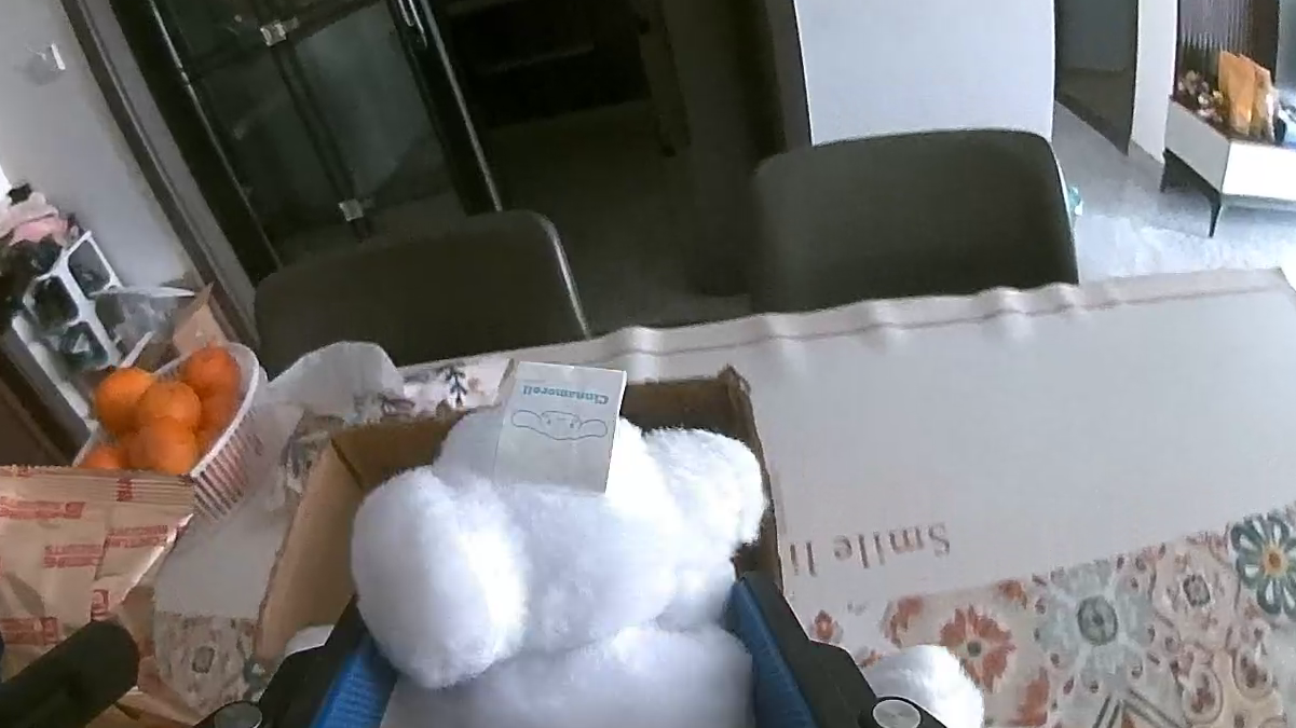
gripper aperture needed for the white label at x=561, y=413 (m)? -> I'd say 0.018 metres.
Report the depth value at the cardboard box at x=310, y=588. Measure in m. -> Maybe 0.322 metres.
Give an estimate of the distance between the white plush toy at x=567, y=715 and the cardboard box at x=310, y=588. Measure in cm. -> Straight line: 26.9 centimetres.
